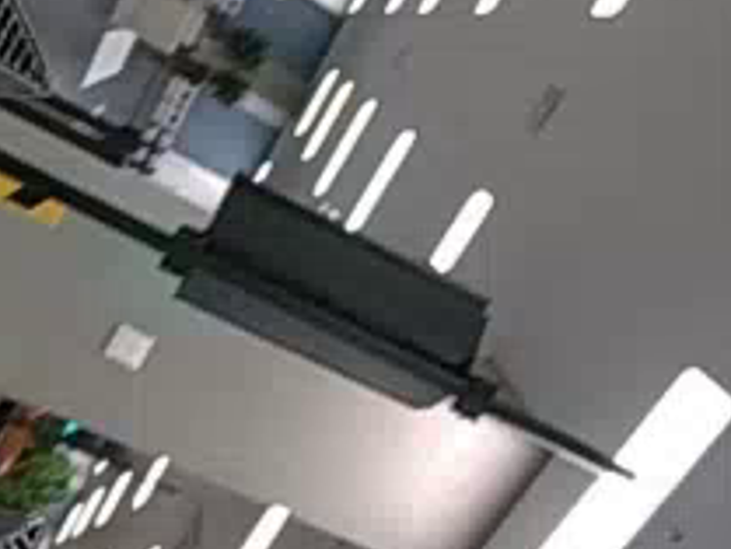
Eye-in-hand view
**For this photo, is point (162,99) or point (694,291) closer to the camera? Return JSON.**
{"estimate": "point (694,291)"}

**For this photo, is point (75,19) or point (365,145) closer to the camera? Return JSON.**
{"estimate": "point (75,19)"}

**For this photo, is point (477,47) or point (26,180) closer to the camera? Return JSON.**
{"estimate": "point (26,180)"}

**If I'm looking through this camera, how far away is point (134,347) (centimeters)? Return JSON.**
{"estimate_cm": 239}

**Could you tell me how far apart point (26,180) and point (477,47) really are (centimeters)? Return JSON.**
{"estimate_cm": 494}

